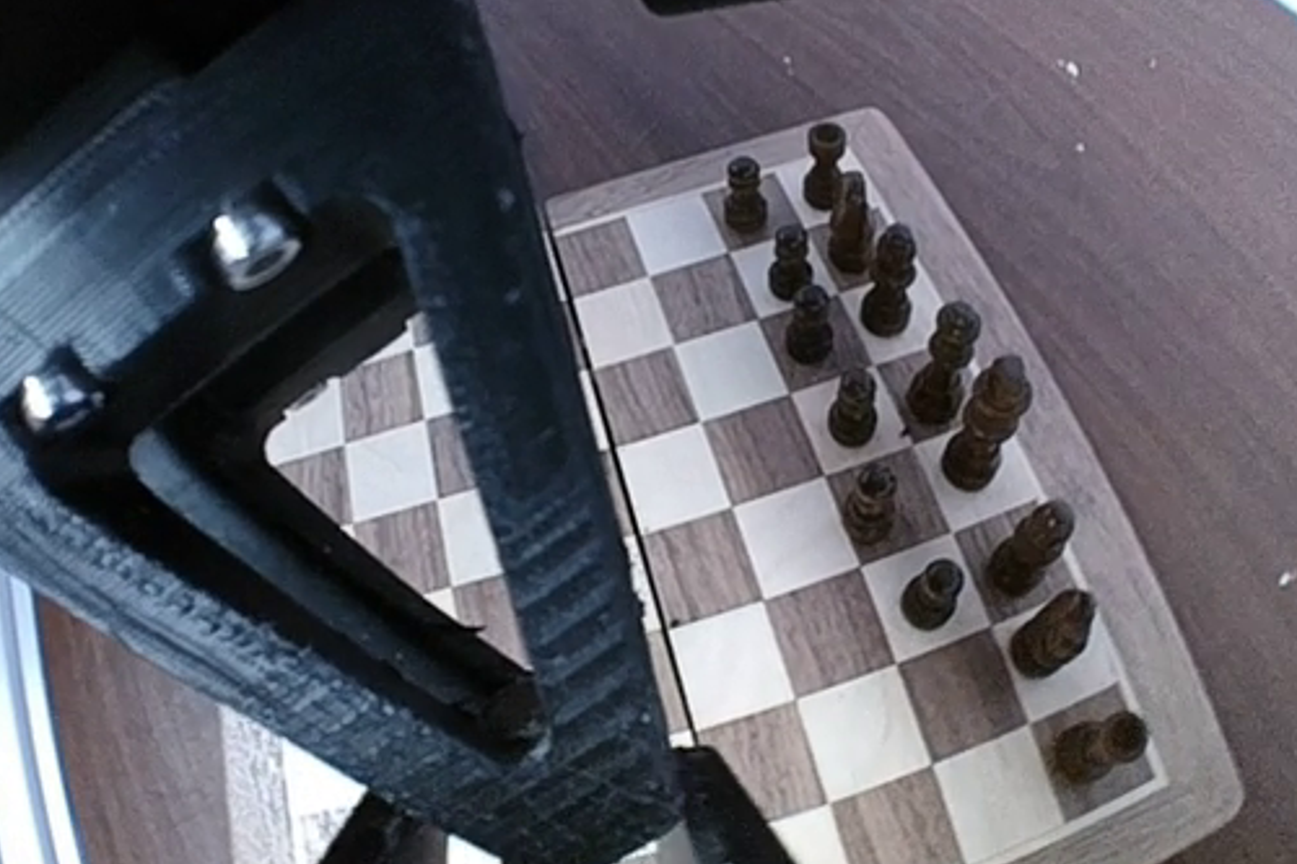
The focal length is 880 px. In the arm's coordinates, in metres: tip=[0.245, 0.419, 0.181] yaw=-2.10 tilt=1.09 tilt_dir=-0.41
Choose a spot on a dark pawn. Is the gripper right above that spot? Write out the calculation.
Dark pawn: pixel (1054, 636)
Spot straight below the gripper: (553, 791)
Gap right in the image ≈ 0.103 m
Gap up in the image ≈ 0.036 m
Image right, in the arm's axes = (cos(yaw), sin(yaw)) = (cos(-2.10), sin(-2.10)) = (-0.505, -0.863)
Image up, in the arm's axes = (-sin(yaw), cos(yaw)) = (0.863, -0.505)
Move = gap right × image right + gap up × image up = 0.103 × (-0.505, -0.863) + 0.036 × (0.863, -0.505) = (-0.021, -0.107) m
Goal = tip + move = (0.245, 0.419) + (-0.021, -0.107) = (0.224, 0.312) m
Distance to move = √((-0.021)² + (-0.107)²) = 0.109 m
Lined up (within 0.02 m)? 0.109 ≥ 0.02, so no
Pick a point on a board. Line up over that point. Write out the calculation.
Board: pixel (885, 743)
Spot straight below the gripper: (553, 791)
Gap right in the image ≈ 0.060 m
Gap up in the image ≈ 0.022 m
Image right, in the arm's axes = (cos(yaw), sin(yaw)) = (cos(-2.10), sin(-2.10)) = (-0.505, -0.863)
Image up, in the arm's axes = (-sin(yaw), cos(yaw)) = (0.863, -0.505)
Move = gap right × image right + gap up × image up = 0.060 × (-0.505, -0.863) + 0.022 × (0.863, -0.505) = (-0.011, -0.063) m
Goal = tip + move = (0.245, 0.419) + (-0.011, -0.063) = (0.234, 0.356) m
Distance to move = √((-0.011)² + (-0.063)²) = 0.064 m
Lined up to begin with (within 0.02 m)? 0.064 ≥ 0.02, so no
